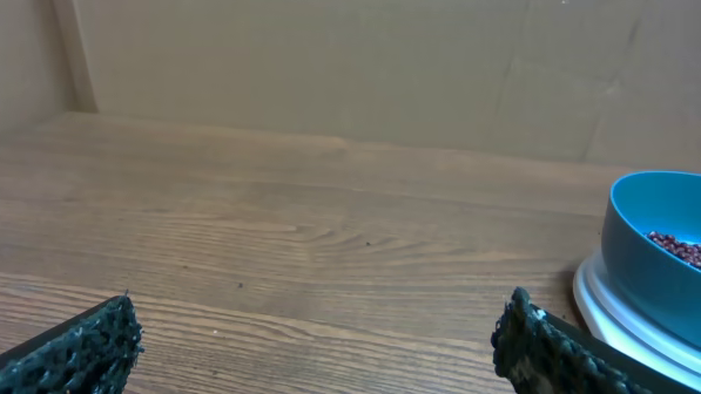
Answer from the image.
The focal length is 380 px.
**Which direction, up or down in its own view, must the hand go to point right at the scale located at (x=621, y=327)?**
down

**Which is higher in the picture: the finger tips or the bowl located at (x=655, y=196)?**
the bowl located at (x=655, y=196)

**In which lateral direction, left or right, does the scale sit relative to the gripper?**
right

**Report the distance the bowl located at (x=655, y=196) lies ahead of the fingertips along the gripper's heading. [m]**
0.220

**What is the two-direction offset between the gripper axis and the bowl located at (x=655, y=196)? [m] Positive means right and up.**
[0.287, -0.082]

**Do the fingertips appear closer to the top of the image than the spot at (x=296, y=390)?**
yes

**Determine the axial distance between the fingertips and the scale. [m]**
0.126

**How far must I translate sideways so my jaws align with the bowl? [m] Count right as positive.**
0.287

